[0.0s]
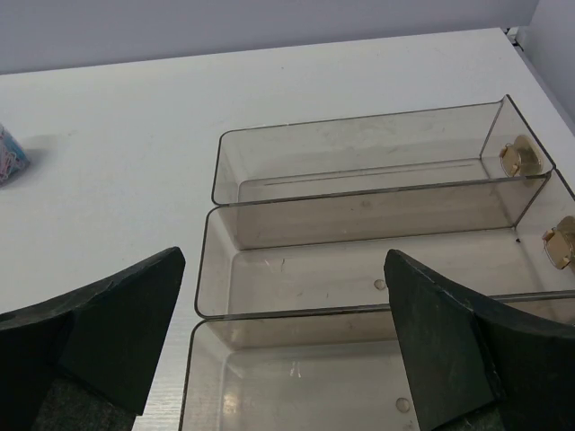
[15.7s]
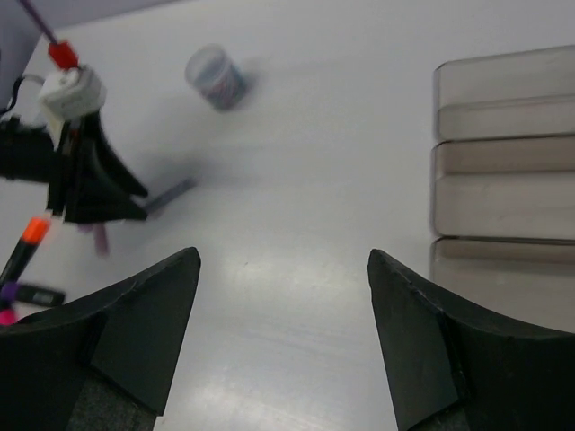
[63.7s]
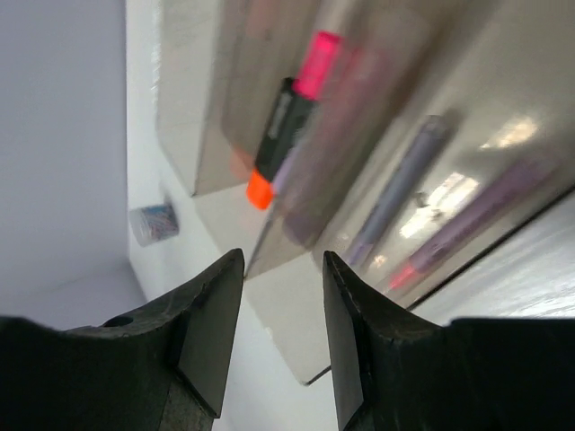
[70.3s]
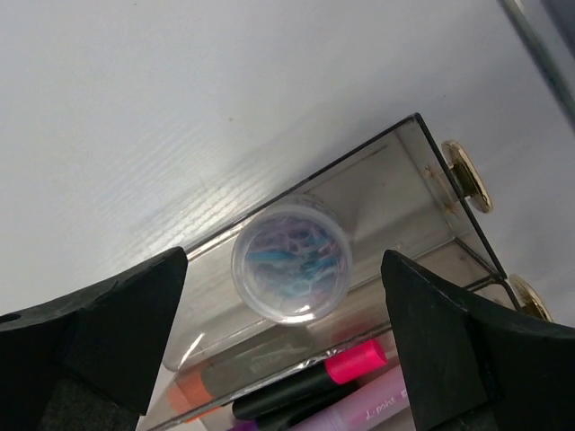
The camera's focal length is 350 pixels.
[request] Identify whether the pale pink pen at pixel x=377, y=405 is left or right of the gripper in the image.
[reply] right
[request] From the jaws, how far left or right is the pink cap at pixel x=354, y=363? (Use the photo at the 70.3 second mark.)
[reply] right 4.2 centimeters
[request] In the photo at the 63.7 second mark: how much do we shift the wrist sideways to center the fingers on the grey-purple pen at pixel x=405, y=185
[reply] right 6.2 centimeters
